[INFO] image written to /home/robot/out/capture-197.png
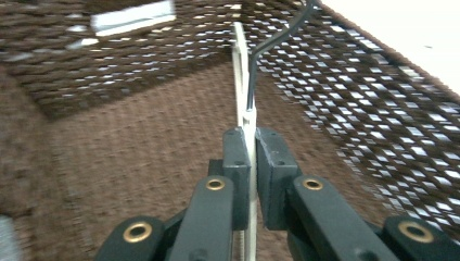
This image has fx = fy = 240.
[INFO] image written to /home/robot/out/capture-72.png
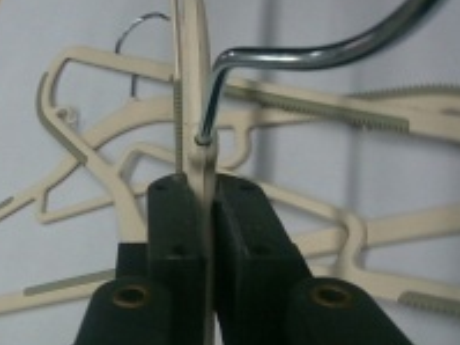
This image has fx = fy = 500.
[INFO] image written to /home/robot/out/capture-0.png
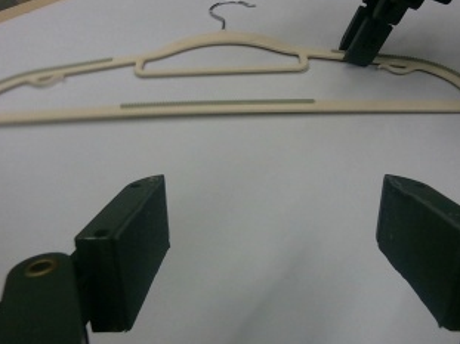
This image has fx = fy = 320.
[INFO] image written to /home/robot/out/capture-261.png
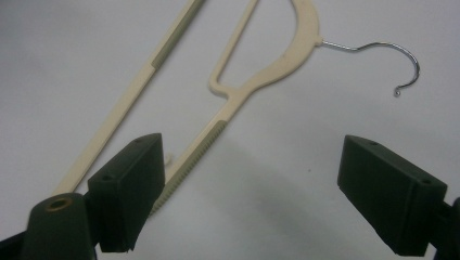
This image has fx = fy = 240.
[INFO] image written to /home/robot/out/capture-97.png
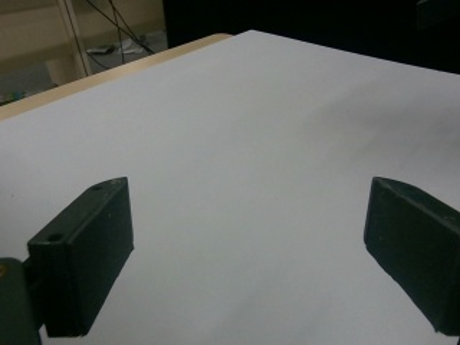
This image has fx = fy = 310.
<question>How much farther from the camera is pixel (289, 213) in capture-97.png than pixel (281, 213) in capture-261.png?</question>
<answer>12.0 centimetres.</answer>
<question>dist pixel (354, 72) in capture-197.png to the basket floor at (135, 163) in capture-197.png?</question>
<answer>21.6 centimetres.</answer>
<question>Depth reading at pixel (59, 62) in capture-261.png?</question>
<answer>21.2 centimetres.</answer>
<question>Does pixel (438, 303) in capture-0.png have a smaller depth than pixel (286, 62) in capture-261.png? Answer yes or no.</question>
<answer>Yes.</answer>
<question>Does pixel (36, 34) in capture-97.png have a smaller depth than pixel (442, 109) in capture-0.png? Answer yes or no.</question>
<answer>No.</answer>
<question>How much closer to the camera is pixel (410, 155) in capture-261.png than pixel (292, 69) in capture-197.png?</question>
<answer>10.5 centimetres.</answer>
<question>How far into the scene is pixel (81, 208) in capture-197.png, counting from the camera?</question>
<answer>19.6 centimetres.</answer>
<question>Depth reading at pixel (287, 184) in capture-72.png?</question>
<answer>26.2 centimetres.</answer>
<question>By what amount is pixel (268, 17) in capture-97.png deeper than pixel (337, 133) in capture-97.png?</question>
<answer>83.1 centimetres.</answer>
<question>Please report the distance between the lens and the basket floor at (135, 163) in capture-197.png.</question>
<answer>22.4 centimetres.</answer>
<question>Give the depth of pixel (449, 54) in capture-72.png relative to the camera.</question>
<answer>25.9 centimetres.</answer>
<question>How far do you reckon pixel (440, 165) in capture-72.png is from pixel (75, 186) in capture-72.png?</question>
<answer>21.7 centimetres.</answer>
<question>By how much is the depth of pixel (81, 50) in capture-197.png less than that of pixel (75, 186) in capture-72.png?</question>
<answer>10.4 centimetres.</answer>
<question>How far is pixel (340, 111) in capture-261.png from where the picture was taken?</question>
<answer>17.5 centimetres.</answer>
